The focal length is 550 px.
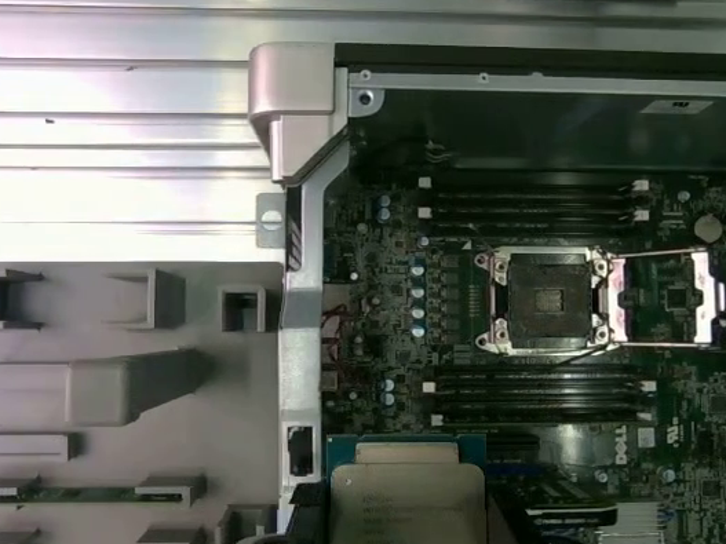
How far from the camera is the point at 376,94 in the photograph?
23.3cm

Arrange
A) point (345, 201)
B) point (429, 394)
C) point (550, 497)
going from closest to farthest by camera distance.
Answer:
point (550, 497), point (429, 394), point (345, 201)

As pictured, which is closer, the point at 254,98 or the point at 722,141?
the point at 254,98

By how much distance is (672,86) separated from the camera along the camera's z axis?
0.770 feet

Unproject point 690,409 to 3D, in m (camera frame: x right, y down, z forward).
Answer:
(0.230, 0.097, 0.370)

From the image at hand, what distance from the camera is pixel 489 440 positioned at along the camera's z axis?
1.196ft

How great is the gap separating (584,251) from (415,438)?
0.274m

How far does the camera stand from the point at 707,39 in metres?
0.418

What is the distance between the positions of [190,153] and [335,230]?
0.396 feet

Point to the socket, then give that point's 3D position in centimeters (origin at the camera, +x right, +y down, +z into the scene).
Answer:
[548,302], at (12.9, 2.1, 37.3)

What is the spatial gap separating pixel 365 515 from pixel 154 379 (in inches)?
7.15

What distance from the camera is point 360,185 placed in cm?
38.2

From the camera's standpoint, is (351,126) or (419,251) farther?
(419,251)

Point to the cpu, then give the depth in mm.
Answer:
(407, 529), 142 mm

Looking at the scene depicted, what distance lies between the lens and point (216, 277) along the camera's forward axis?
386 millimetres

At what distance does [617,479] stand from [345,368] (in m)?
0.204

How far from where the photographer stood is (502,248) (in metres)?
0.376

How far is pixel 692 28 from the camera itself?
0.419 meters

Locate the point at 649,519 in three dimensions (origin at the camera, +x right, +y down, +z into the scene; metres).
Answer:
(0.196, 0.169, 0.357)
